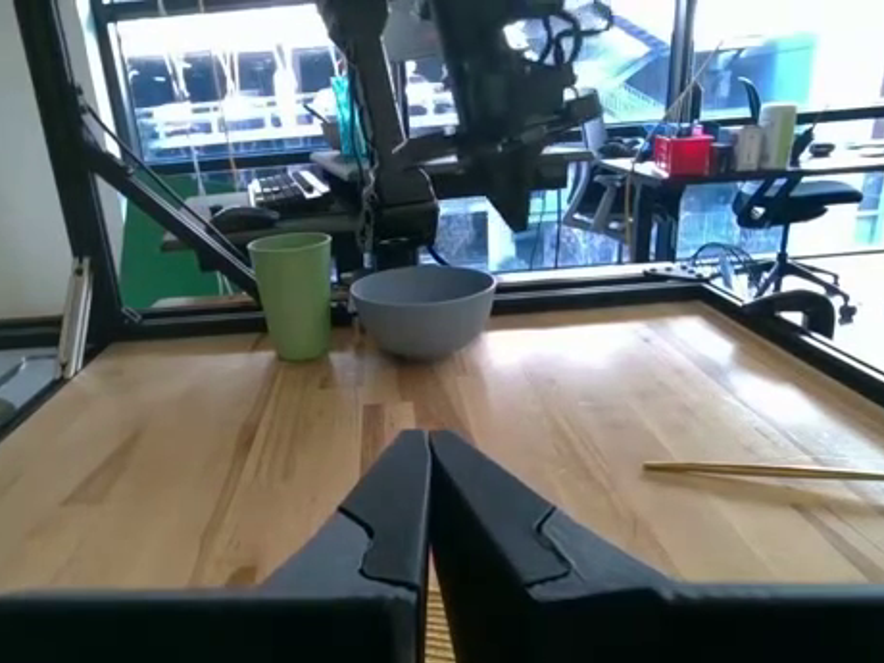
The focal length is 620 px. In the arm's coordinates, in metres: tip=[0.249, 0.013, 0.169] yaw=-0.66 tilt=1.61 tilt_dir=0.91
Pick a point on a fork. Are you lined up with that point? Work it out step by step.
Fork: at (796, 471)
Spot straight below the gripper: below the image
Gap right in the image ≈ 0.250 m
Gap up in the image ≈ 0.261 m
Image right, in the arm's axes = (cos(yaw), sin(yaw)) = (cos(-0.66), sin(-0.66)) = (0.790, -0.613)
Image up, in the arm's axes = (-sin(yaw), cos(yaw)) = (0.613, 0.790)
Move = gap right × image right + gap up × image up = 0.250 × (0.790, -0.613) + 0.261 × (0.613, 0.790) = (0.357, 0.053) m
Goal = tip + move = (0.249, 0.013) + (0.357, 0.053) = (0.606, 0.066) m
Length of the move = √(0.357² + 0.053²) = 0.361 m
Lined up (within 0.02 m)? 0.361 ≥ 0.02, so no
